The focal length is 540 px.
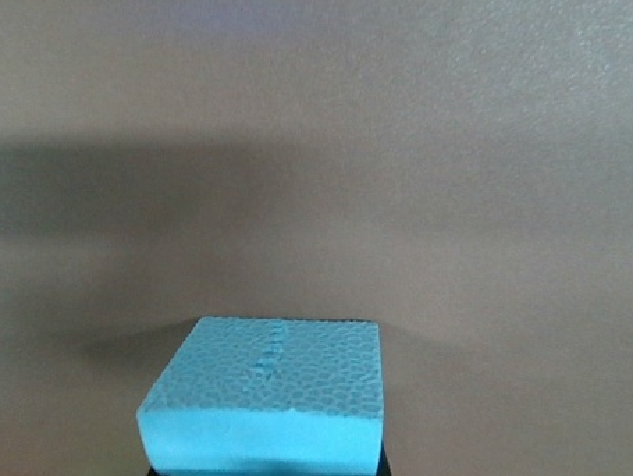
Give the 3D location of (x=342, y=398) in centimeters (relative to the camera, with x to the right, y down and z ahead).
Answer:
(0.6, 3.8, 12.4)

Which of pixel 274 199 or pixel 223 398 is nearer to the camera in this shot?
pixel 223 398

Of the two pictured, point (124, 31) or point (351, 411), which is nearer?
point (351, 411)

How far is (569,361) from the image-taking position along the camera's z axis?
180 millimetres

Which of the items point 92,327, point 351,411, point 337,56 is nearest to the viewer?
point 351,411

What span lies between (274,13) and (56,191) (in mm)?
88

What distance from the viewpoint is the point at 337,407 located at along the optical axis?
0.396ft

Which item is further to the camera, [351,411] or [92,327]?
[92,327]

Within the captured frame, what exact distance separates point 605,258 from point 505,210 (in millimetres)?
36

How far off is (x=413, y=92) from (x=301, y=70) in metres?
0.034

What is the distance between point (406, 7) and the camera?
0.156 metres

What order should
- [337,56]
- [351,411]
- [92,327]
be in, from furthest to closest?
[92,327]
[337,56]
[351,411]

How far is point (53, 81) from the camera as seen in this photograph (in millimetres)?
164

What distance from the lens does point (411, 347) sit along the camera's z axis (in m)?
0.180

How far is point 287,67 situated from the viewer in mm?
161

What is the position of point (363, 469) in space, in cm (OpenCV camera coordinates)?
(1.1, 5.3, 12.0)

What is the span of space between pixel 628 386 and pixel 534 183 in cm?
8.0

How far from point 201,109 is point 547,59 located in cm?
10.2

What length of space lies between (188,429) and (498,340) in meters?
0.108

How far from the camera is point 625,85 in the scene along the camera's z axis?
159 mm

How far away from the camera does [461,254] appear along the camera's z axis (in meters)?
0.172

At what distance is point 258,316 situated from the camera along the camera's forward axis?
0.589 ft

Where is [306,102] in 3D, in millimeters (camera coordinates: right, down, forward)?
(-3, -40, 163)
